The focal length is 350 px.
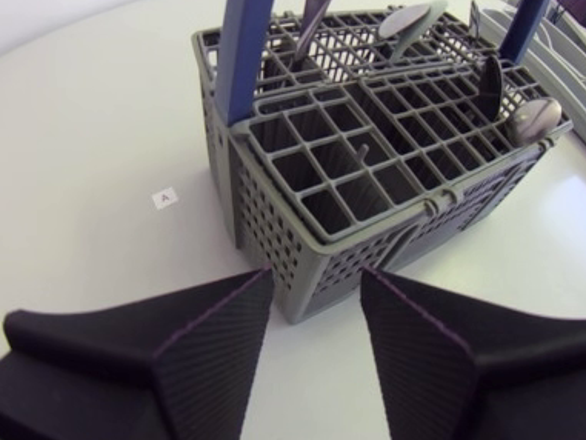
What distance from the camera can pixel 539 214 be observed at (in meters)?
0.288

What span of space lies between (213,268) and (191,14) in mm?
359

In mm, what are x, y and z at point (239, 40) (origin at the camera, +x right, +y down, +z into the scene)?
(-19, -60, 106)

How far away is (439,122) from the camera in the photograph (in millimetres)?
157

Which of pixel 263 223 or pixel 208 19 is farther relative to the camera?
pixel 208 19

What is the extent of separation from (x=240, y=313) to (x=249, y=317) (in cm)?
1.0

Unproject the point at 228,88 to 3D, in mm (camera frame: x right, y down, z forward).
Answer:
(-25, -50, 125)

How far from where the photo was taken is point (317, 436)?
18.1 cm

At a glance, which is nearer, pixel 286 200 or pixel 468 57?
pixel 286 200

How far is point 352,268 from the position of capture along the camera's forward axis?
16.9 centimetres

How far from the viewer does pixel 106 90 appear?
308 mm

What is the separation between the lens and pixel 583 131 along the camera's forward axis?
36.1 cm

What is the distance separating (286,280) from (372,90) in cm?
10.5

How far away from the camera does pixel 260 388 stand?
194mm

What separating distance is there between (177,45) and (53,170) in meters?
0.207

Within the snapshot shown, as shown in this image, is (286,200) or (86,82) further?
(86,82)

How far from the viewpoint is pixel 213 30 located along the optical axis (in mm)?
169
